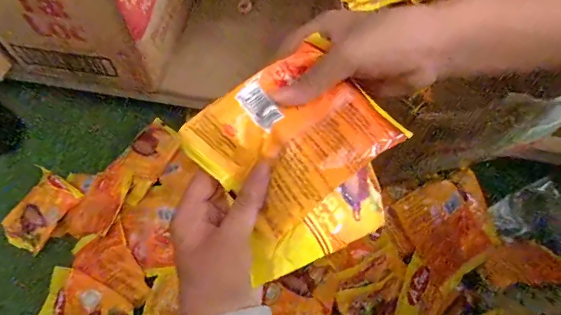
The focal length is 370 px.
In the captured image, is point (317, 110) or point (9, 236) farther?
point (9, 236)

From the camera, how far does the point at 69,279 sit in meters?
0.523

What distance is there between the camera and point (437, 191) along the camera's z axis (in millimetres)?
521

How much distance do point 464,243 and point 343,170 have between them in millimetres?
368

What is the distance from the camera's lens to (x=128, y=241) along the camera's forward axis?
1.809ft

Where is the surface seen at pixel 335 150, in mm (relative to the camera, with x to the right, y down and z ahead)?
(37, -4, 248)

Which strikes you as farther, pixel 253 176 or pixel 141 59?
pixel 141 59

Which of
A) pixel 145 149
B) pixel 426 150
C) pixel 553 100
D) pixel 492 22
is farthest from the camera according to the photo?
pixel 145 149

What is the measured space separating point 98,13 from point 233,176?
0.321 meters

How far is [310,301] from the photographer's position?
1.510 feet

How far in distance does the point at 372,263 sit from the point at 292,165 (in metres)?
0.309

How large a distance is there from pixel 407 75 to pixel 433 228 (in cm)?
32.7

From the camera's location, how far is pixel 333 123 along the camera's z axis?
0.254 meters

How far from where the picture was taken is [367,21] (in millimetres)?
254

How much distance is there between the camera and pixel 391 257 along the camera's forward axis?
0.501 m

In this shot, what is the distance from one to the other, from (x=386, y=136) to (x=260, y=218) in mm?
102

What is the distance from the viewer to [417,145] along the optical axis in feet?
1.809

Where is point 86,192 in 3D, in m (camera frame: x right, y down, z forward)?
(-0.299, 0.055, 0.577)

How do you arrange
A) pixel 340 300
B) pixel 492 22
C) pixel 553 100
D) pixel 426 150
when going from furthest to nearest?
pixel 426 150 > pixel 340 300 > pixel 553 100 > pixel 492 22

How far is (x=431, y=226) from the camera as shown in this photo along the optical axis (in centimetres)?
51.4

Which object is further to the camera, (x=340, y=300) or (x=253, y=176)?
(x=340, y=300)

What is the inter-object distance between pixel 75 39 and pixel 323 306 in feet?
1.533

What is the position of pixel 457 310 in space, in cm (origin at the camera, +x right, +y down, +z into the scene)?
(24.1, 20.9, 50.4)
